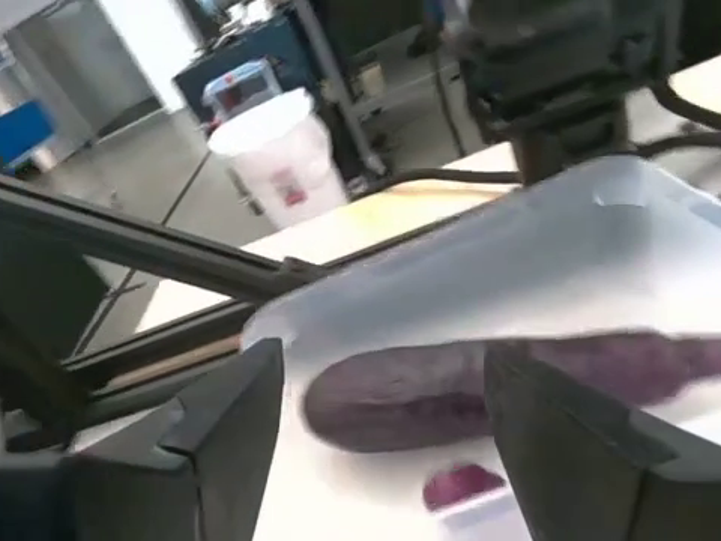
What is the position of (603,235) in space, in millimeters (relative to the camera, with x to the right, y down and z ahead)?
(110, -16, 225)

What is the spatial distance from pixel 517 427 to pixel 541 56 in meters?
0.170

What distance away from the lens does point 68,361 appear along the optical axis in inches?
13.26

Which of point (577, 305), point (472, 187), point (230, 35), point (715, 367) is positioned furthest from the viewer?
point (230, 35)

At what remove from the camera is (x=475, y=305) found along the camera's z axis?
0.236 meters

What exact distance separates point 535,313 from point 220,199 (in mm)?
2881

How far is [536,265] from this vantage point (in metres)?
0.229

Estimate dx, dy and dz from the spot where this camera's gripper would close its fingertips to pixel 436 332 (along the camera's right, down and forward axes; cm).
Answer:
(3.1, 1.1, 13.2)

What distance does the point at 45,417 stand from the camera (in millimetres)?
316

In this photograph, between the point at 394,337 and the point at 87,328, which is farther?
the point at 87,328

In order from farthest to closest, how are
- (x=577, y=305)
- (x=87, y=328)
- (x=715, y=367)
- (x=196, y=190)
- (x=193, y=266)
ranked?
(x=196, y=190), (x=87, y=328), (x=193, y=266), (x=577, y=305), (x=715, y=367)

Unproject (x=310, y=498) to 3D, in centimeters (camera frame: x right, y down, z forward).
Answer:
(-2.3, 10.3, 21.8)

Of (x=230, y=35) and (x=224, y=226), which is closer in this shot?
(x=230, y=35)

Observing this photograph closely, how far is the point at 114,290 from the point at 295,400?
8.978ft

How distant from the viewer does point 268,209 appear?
6.873 feet

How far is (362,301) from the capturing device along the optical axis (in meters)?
0.233

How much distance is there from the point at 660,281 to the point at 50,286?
8.296 feet

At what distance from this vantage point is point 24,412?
0.308 meters

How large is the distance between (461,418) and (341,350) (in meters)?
0.075

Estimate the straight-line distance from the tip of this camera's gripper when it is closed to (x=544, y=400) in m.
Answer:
0.037

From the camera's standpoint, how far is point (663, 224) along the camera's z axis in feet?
0.666

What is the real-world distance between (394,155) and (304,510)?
2330mm

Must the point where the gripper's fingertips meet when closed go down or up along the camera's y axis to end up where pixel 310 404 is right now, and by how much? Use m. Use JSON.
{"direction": "down", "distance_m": 0.037}

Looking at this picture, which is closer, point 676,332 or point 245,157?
point 676,332

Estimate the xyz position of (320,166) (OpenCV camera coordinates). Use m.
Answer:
(-0.164, -0.422, 1.975)

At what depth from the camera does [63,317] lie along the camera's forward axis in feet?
7.218

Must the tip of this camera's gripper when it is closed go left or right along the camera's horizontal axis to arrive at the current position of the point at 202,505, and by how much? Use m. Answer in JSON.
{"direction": "left", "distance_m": 0.026}
